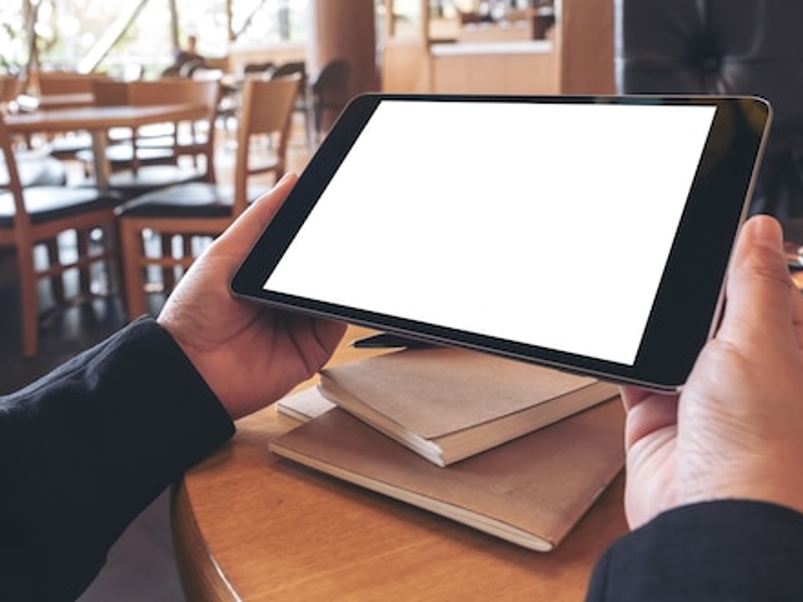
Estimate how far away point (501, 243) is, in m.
0.511
